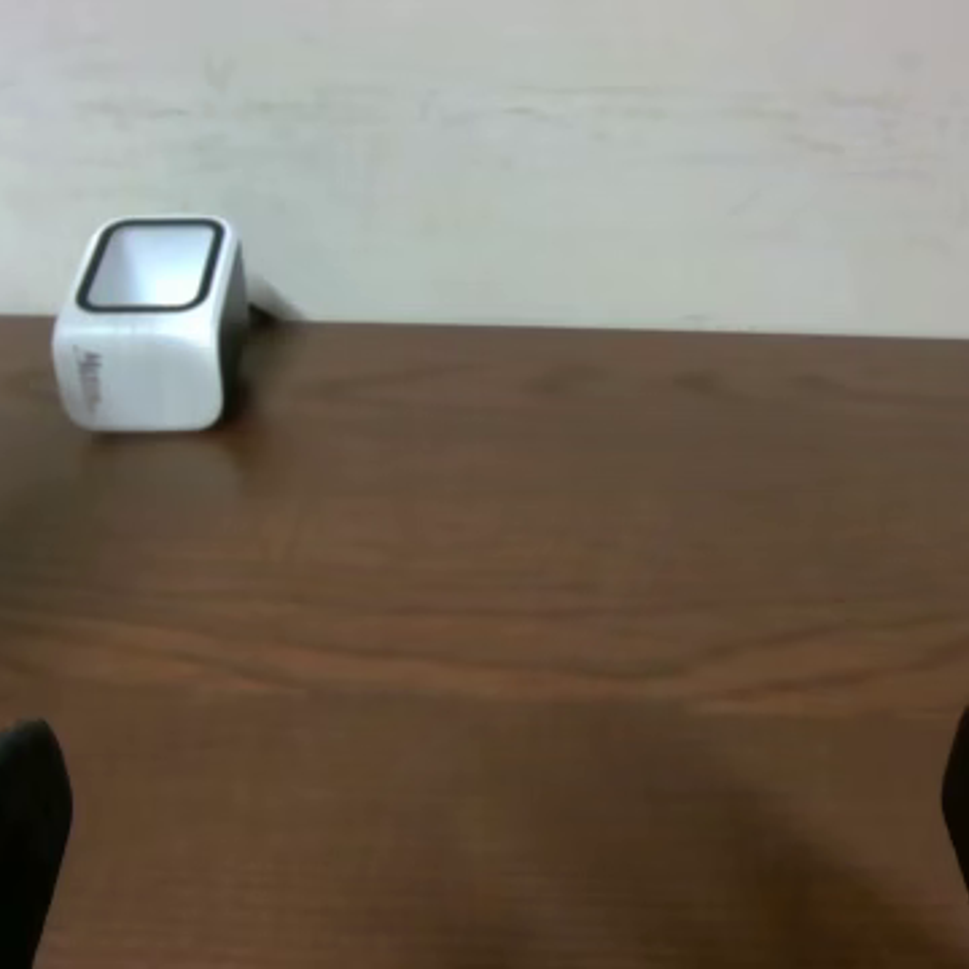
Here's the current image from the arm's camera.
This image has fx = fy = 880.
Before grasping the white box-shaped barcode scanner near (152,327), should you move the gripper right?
no

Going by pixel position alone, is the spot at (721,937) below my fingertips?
yes

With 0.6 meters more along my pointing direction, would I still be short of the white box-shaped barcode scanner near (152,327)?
no

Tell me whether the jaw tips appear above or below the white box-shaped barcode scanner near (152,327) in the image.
below

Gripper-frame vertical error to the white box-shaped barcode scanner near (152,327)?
down: 0.043 meters

